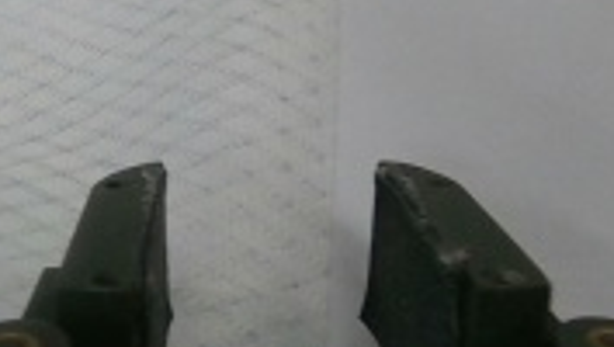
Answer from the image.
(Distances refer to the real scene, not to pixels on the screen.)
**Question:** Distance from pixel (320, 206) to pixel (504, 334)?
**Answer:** 58 mm

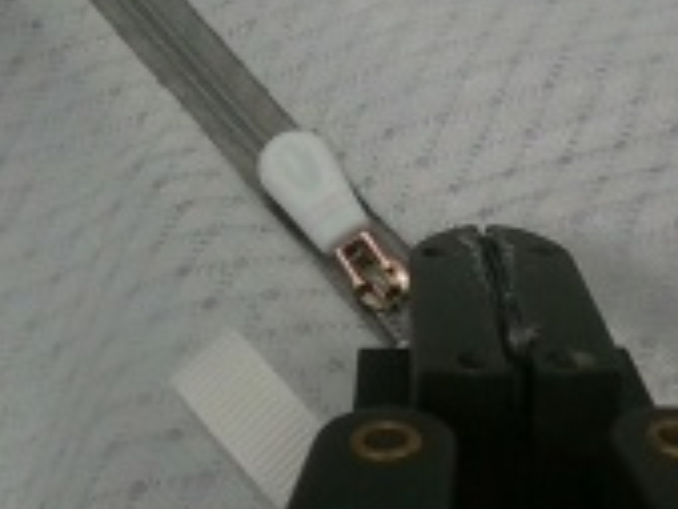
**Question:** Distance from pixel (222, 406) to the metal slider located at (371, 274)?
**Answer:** 25 mm

